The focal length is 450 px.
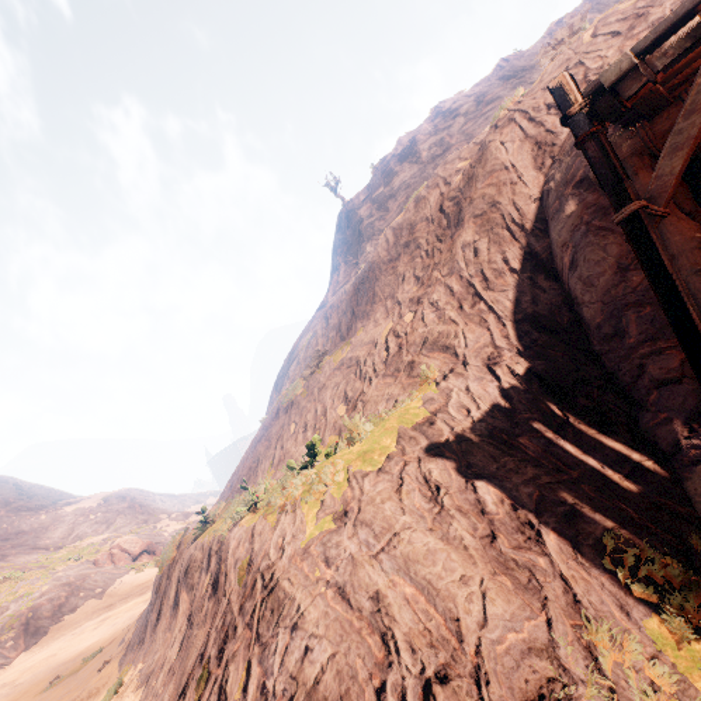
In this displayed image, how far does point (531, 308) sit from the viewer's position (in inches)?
313

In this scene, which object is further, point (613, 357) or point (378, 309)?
point (378, 309)

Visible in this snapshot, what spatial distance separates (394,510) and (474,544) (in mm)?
903

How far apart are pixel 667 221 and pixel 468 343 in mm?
3137

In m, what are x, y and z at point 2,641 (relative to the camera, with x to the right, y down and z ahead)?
(-19.68, 16.45, 23.43)

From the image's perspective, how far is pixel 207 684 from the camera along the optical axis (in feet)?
15.4

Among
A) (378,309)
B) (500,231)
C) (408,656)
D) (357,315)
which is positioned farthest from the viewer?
(357,315)

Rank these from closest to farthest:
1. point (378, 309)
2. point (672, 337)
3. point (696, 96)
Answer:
1. point (696, 96)
2. point (672, 337)
3. point (378, 309)

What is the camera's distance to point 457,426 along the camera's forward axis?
6.19 metres

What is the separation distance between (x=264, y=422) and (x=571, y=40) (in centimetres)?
1307

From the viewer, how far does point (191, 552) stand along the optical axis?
382 inches

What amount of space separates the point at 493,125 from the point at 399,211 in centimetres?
2465

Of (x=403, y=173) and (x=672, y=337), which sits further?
(x=403, y=173)

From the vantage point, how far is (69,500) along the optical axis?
200 ft

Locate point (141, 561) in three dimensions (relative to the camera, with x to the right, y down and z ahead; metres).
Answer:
(-17.80, 17.92, 36.38)

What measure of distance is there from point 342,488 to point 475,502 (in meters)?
1.63

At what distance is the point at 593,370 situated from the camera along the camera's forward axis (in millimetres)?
6870

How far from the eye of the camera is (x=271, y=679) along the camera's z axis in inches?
155

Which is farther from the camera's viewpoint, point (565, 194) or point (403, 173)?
point (403, 173)

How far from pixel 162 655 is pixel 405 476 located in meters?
6.63

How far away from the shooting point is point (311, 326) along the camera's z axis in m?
33.9

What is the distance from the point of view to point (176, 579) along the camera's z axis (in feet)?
34.7

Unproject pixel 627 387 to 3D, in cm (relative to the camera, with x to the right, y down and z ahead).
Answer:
(363, 49, 626)
